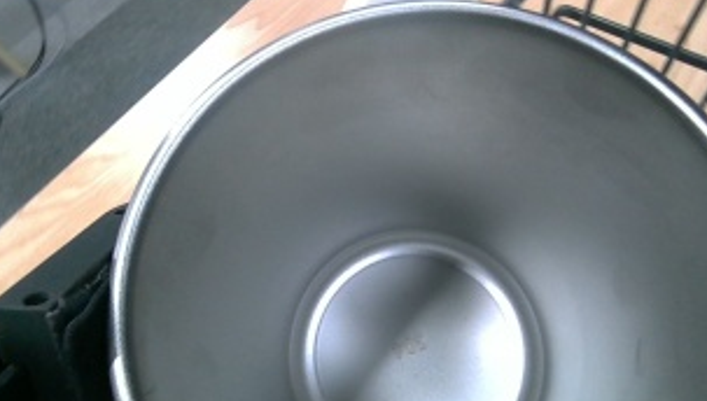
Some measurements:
How far back from the lens is the point at [117, 194] (millimetres)? Leave out the unit.
307
What's the depth to the point at [670, 5] (millimetres)? Leave out the unit.
295
Looking at this photo, what's the depth of the point at [134, 148] (millimetres)? Leave out the unit.
321
